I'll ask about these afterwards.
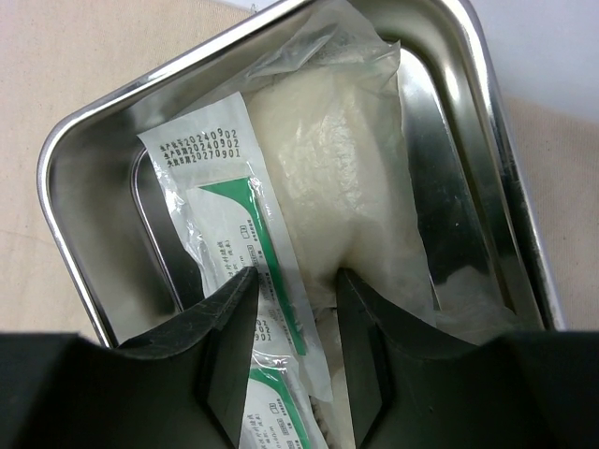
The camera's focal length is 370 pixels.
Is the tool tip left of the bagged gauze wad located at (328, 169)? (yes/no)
Yes.

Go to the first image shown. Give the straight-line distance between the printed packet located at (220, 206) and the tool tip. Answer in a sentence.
The printed packet located at (220, 206) lies roughly 38 millimetres from the fingertips.

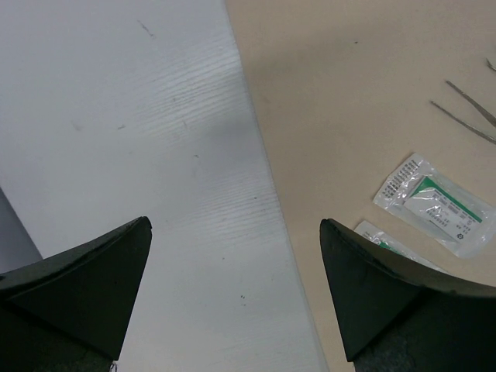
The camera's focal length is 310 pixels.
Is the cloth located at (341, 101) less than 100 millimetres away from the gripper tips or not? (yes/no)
No.

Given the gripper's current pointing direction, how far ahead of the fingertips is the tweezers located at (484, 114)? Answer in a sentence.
Moving straight along its axis, the tool tip reaches the level of the tweezers located at (484, 114) after 146 millimetres.

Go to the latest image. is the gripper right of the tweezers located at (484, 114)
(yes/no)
No.

